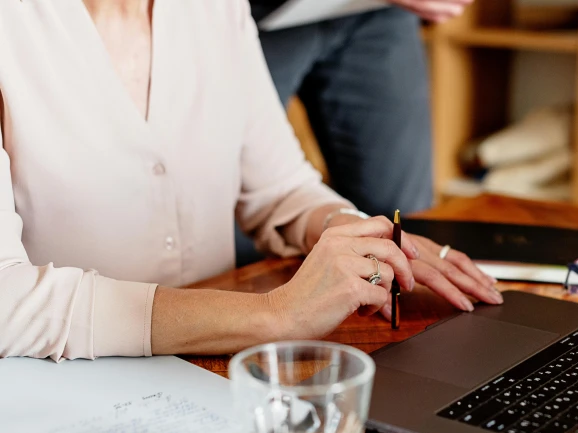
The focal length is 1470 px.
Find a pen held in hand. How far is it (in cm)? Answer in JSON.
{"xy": [395, 282], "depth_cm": 164.6}
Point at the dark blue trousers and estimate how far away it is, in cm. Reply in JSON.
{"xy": [361, 103], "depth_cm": 269.4}
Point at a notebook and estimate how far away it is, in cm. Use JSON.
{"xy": [512, 248], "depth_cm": 189.0}
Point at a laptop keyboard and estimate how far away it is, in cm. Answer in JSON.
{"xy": [549, 389], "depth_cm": 145.2}
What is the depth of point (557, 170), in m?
3.33
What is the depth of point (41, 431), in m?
1.38
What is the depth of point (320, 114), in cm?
274.8
